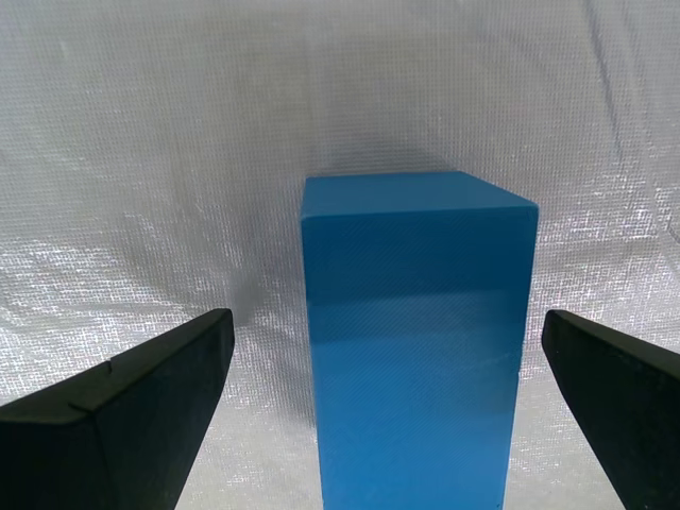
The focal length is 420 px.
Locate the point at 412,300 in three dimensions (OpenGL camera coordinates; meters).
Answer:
(0.011, -0.007, -0.072)

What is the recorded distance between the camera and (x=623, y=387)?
79 millimetres

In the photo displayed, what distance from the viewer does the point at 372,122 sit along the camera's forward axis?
9.5 cm

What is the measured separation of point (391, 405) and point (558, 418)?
0.272ft

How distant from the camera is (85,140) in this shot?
0.092m

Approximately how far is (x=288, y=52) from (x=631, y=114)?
0.081 m

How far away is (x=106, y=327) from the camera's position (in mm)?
109

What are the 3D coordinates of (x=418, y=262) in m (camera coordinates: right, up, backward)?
(0.012, -0.001, -0.070)

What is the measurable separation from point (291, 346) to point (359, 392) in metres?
0.041

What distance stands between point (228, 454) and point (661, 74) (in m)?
0.153

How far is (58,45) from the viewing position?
86mm

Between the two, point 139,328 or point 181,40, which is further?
point 139,328

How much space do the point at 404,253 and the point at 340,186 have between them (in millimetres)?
25

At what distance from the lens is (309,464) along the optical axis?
0.433 feet

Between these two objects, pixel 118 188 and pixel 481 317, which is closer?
pixel 481 317

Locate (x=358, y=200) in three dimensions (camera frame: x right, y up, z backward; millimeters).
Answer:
(2, 10, -75)

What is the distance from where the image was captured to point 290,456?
130 mm

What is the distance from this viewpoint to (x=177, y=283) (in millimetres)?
106

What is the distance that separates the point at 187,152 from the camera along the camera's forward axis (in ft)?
0.310

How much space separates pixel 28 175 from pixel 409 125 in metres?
0.088

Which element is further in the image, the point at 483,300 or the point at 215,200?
the point at 215,200
